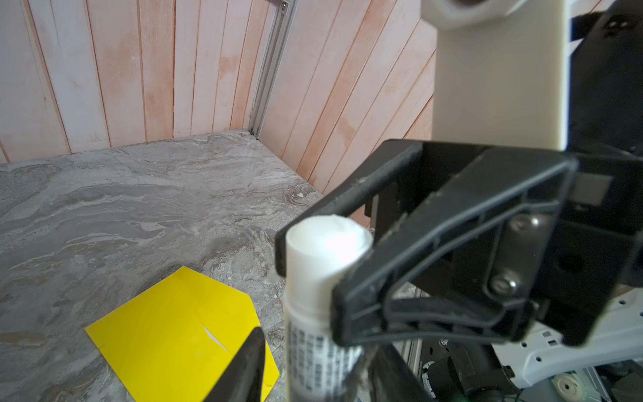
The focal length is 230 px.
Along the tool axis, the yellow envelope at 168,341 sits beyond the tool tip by 0.13 metres.
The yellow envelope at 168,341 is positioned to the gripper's left.
